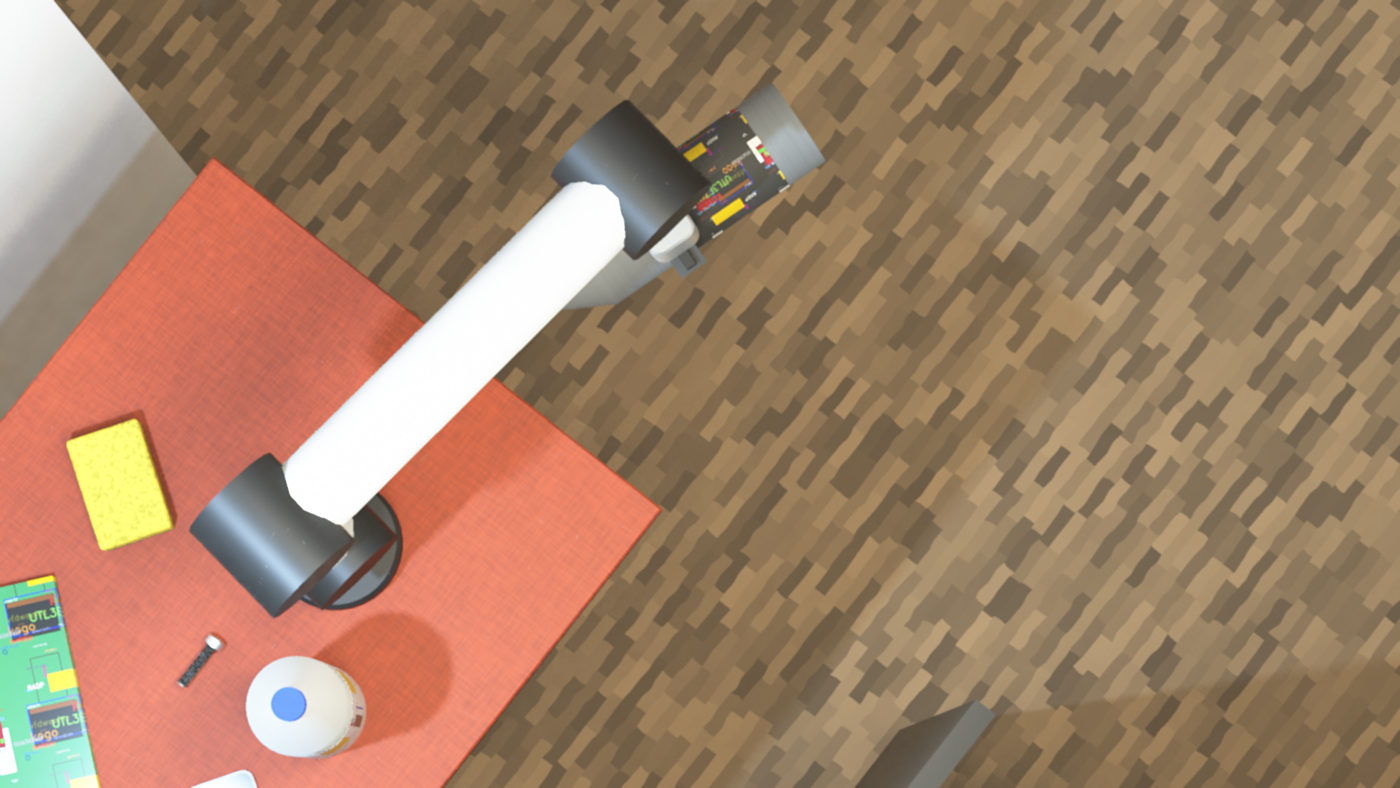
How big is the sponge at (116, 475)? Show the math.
Physical size ~ 10.8 cm
Edges: (102, 430), (138, 540)
Apparent size = sqrt((138 - 102)**2 + (540 - 430)**2) = 116 px
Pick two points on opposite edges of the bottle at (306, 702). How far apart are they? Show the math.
Physical size ~ 8.6 cm
Edges: (299, 756), (313, 659)
Apparent size = sqrt((313 - 299)**2 + (756 - 659)**2) = 98 px
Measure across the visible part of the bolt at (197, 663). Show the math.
Physical size ~ 5.4 cm
Edges: (181, 684), (217, 639)
Apparent size = sqrt((217 - 181)**2 + (684 - 639)**2) = 58 px
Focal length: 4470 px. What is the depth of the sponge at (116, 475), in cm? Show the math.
Depth = focal length * physical size / apparent size = 4470 * 10.8 / 116 = 416.2 cm
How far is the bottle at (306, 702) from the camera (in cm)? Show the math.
Depth = focal length * physical size / apparent size = 4470 * 8.6 / 98 = 392.3 cm
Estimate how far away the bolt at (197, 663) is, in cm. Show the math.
Depth = focal length * physical size / apparent size = 4470 * 5.4 / 58 = 416.2 cm
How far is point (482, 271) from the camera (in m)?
3.808
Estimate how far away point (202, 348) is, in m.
4.210
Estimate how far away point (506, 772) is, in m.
5.075
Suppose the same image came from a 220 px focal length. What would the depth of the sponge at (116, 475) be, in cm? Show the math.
Depth = focal length * physical size / apparent size = 220 * 10.8 / 116 = 20.5 cm
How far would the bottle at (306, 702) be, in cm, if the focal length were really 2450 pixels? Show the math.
Depth = focal length * physical size / apparent size = 2450 * 8.6 / 98 = 215.0 cm
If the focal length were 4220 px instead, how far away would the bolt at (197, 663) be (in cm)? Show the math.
Depth = focal length * physical size / apparent size = 4220 * 5.4 / 58 = 392.9 cm
